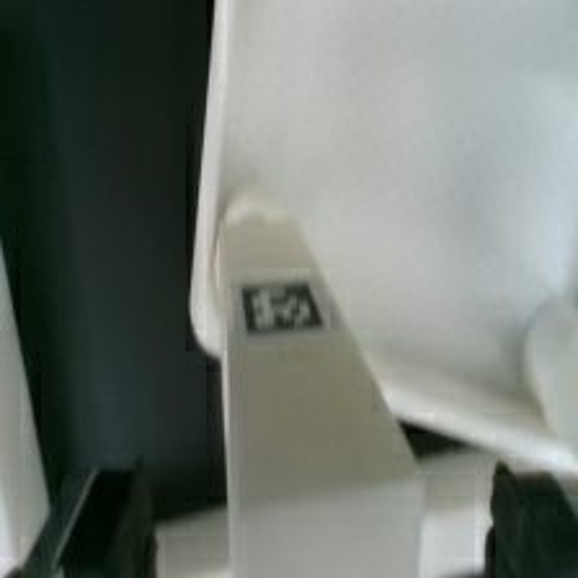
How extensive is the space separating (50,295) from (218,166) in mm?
92

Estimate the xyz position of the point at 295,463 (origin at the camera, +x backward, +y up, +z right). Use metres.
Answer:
(-0.070, -0.017, 0.000)

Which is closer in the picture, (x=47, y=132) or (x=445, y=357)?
(x=47, y=132)

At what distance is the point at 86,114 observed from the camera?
190 mm

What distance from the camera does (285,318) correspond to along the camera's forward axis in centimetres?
10.6

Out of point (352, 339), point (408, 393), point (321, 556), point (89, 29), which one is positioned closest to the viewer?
point (321, 556)

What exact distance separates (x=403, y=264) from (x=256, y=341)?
0.129 meters

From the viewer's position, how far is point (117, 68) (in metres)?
0.187

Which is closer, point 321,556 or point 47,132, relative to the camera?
point 321,556

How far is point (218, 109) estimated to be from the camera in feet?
0.627

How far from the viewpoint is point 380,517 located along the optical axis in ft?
0.219

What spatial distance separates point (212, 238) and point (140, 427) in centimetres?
7.3

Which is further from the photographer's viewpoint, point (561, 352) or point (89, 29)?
point (561, 352)

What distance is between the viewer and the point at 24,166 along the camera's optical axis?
0.193 metres

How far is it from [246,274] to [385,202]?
0.327 feet

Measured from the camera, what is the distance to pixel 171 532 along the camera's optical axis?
223mm

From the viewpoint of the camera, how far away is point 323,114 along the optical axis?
194 mm

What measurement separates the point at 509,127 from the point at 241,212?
0.133m

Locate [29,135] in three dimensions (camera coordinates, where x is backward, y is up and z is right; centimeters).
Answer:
(-19.0, 3.9, -12.3)

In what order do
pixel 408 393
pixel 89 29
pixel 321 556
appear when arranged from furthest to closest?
pixel 408 393, pixel 89 29, pixel 321 556

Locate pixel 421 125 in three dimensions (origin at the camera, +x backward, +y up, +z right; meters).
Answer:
(-0.198, 0.043, 0.062)

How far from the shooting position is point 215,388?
21.7cm
